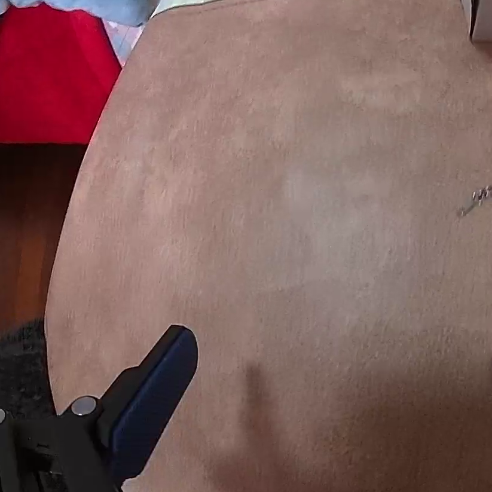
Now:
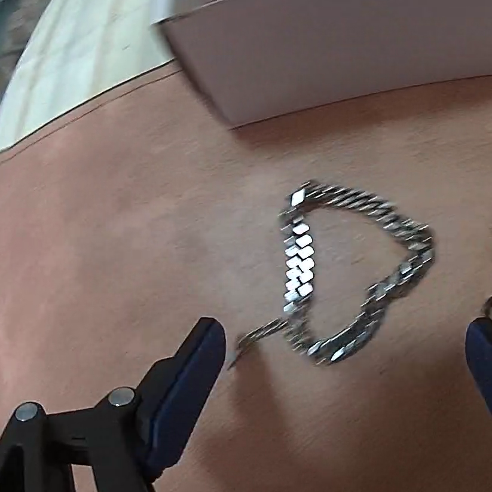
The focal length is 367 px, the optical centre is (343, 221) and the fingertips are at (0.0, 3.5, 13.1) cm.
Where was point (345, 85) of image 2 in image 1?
out of view
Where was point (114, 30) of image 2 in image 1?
out of view
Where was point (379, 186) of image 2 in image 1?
out of view
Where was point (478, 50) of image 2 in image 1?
out of view
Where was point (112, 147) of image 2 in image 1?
[348, 24]
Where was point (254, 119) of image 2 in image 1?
[491, 40]
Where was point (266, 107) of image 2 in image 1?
out of view
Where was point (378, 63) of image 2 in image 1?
out of view
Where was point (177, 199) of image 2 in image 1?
[422, 77]
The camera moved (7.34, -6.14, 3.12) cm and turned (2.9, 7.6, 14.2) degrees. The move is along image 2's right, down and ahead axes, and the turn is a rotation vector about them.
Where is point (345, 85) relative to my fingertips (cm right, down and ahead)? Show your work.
In image 1: out of view, so can't triangulate
Depth ~ 14.8 cm
Right of the camera ~ 0.1 cm
Down from the camera ~ -5.7 cm
From the fingertips = (right, down, depth) - fingertips = (0.1, -5.7, 14.8) - (0.0, 3.5, 13.1) = (0.1, -9.2, 1.7) cm
If I closed now, would that point be between the fingertips? no
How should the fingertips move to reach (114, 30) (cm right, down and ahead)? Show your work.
In image 1: out of view, so can't triangulate
Depth ~ 20.0 cm
Right of the camera ~ -16.5 cm
Down from the camera ~ -13.7 cm
From the fingertips = (right, down, depth) - fingertips = (-16.5, -13.7, 20.0) - (0.0, 3.5, 13.1) = (-16.5, -17.2, 6.9) cm
If I closed now, would that point be between the fingertips? no
